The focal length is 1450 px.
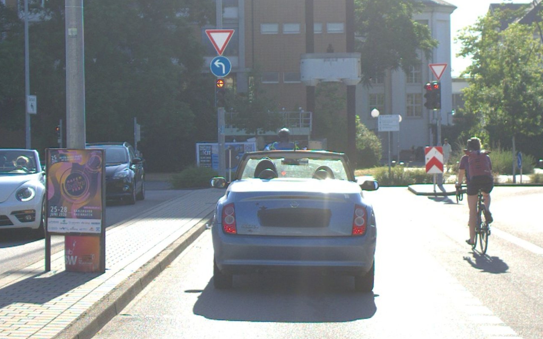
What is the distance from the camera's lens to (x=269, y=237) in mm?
13965

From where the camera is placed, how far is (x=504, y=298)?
562 inches

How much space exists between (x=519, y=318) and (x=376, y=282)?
1910 mm

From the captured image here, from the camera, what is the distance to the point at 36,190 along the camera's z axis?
2225 cm

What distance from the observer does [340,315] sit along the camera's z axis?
12858 millimetres

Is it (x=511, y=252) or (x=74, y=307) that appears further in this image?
(x=511, y=252)

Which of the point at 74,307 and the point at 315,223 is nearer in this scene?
the point at 74,307

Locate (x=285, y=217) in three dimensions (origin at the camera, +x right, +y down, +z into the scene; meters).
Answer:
(0.13, 0.46, 13.99)

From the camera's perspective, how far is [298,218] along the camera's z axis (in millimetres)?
14002

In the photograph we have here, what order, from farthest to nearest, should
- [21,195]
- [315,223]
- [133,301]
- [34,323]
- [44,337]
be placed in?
1. [21,195]
2. [315,223]
3. [133,301]
4. [34,323]
5. [44,337]

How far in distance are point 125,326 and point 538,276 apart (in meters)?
6.53

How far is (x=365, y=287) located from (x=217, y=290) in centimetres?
160

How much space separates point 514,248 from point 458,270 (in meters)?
3.94

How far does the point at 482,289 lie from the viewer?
15191 millimetres

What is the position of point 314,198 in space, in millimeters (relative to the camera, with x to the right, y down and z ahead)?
(421, 273, 14051)

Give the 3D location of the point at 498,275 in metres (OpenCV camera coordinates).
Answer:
(2.60, 1.20, 16.67)

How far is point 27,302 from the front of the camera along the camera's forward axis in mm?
12095

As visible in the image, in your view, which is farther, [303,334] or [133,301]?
[133,301]

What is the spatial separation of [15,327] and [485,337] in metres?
3.65

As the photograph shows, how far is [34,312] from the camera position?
450 inches

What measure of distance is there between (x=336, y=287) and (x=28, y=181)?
8.77m

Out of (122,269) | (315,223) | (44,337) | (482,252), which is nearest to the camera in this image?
(44,337)

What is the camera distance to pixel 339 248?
45.5 feet
